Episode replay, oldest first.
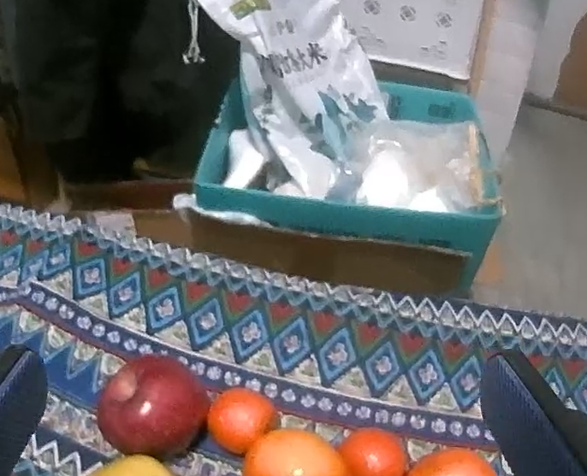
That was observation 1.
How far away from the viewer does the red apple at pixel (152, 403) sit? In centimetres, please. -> About 30.1 cm
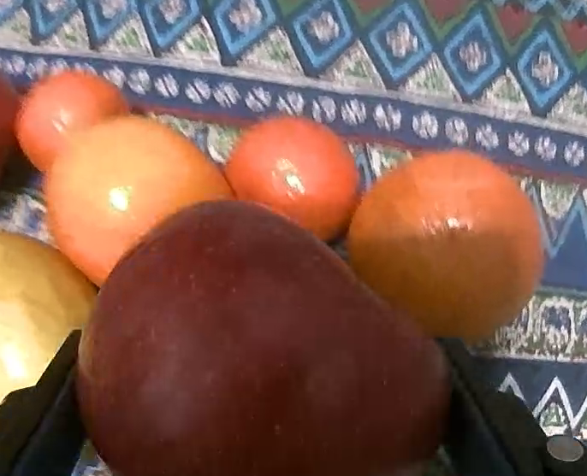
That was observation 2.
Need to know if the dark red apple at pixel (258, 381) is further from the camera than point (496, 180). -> No
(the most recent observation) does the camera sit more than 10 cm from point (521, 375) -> Yes
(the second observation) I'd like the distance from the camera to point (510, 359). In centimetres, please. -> About 18.0 cm
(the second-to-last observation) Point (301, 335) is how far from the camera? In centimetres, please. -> About 40.4 cm
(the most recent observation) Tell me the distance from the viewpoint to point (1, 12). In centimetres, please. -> About 23.7 cm
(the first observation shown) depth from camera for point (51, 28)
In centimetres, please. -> About 57.3 cm
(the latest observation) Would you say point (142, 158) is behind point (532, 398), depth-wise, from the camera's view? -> No
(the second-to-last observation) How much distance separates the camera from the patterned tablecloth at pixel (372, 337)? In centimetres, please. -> About 40.5 cm
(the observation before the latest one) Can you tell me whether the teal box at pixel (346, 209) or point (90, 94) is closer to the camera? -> The teal box at pixel (346, 209)
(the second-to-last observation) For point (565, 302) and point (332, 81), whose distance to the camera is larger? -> Point (565, 302)
